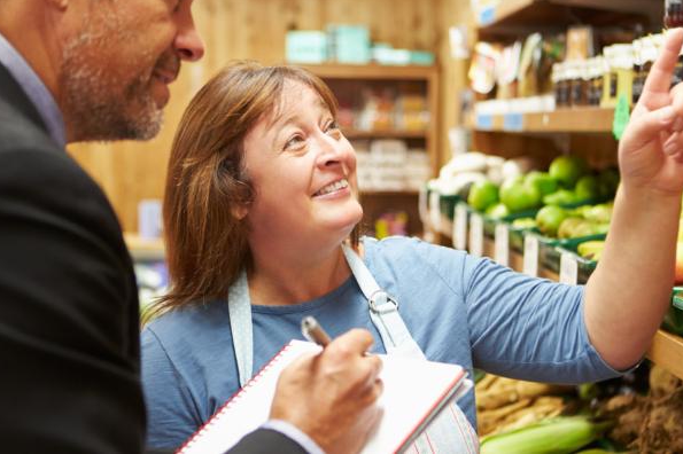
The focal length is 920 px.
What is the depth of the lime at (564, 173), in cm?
314.8
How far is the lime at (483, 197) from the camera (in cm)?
331.4
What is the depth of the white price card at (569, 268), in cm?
205.5
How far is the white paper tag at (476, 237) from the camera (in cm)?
308.6
